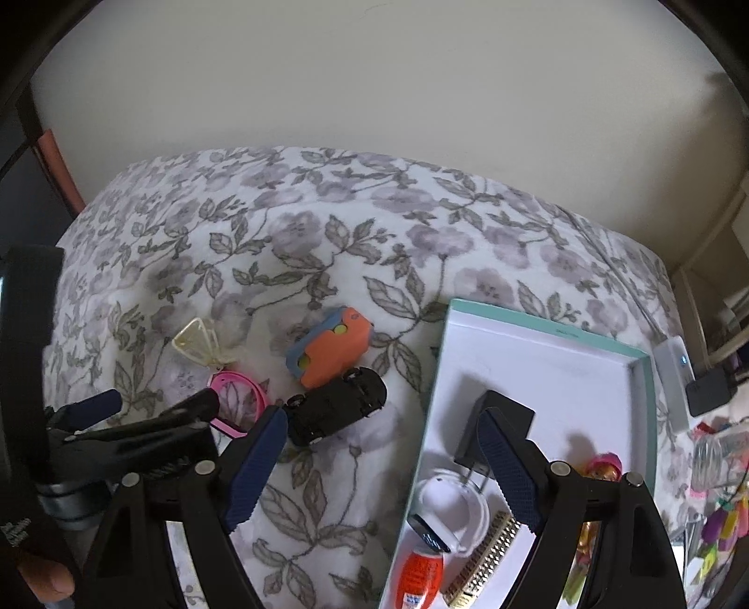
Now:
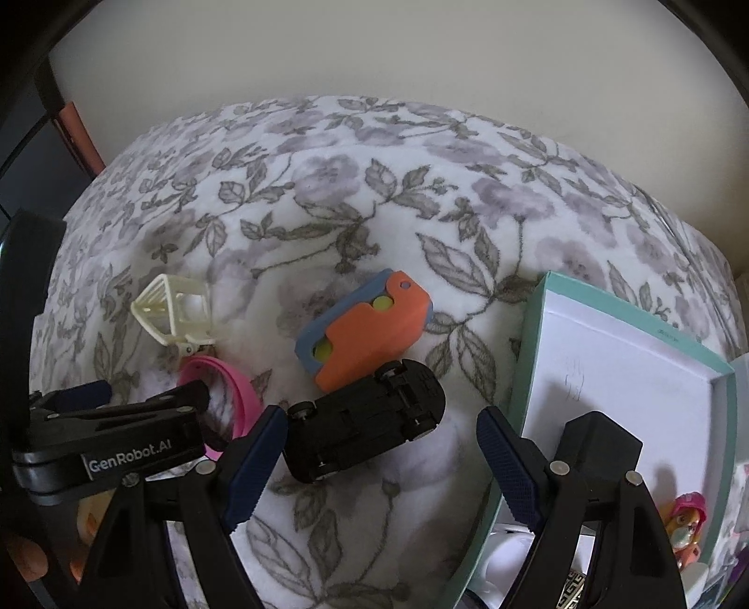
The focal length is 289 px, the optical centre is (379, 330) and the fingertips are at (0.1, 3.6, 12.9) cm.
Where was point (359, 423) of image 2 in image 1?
[335, 406]
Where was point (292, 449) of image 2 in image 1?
[290, 424]
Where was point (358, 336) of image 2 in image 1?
[327, 352]
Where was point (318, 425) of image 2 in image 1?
[308, 408]
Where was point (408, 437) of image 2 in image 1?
[365, 415]
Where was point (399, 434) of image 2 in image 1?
[360, 413]
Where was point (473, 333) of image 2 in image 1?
[404, 345]
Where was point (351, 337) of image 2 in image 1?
[322, 353]
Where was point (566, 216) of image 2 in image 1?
[483, 248]
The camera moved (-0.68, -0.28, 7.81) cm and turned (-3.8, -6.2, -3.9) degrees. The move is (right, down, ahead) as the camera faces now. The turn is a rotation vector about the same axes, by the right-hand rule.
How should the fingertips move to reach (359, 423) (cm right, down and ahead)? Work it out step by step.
Match in image 1: (335, 406)
Lens distortion: small
Without the rotation = (335, 406) rotated by (3.8, 6.2, 3.9) degrees = (363, 383)
Disparity in y = 383 - 423 = -40 px
Pixels from centre = 383 - 330 = 53 px
Depth = (focal length * move down - pixels from centre * move ahead) / disparity = (289 * (-0.28) - 53 * 7.81) / (-40) = (-80.92 - 413.93) / (-40) = -494.85 / (-40) = 12.4 cm
Right of the camera ≈ -0.9 cm
Down from the camera ≈ 4.2 cm
From the fingertips = (right, down, depth) - fingertips = (-0.9, 4.2, 12.4) - (0.1, 3.6, 12.9) = (-1.0, 0.6, -0.5) cm
Between the fingers? yes
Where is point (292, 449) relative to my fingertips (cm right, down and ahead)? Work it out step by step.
Match in image 1: (290, 424)
Lens distortion: small
Without the rotation = (290, 424) rotated by (3.8, 6.2, 3.9) degrees = (319, 396)
Disparity in y = 396 - 449 = -53 px
Pixels from centre = 396 - 330 = 66 px
Depth = (focal length * move down - pixels from centre * move ahead) / disparity = (289 * (-0.28) - 66 * 7.81) / (-53) = (-80.92 - 515.46) / (-53) = -596.38 / (-53) = 11.3 cm
Right of the camera ≈ -3.7 cm
Down from the camera ≈ 5.1 cm
From the fingertips = (right, down, depth) - fingertips = (-3.7, 5.1, 11.3) - (0.1, 3.6, 12.9) = (-3.8, 1.5, -1.6) cm
Between the fingers? maybe
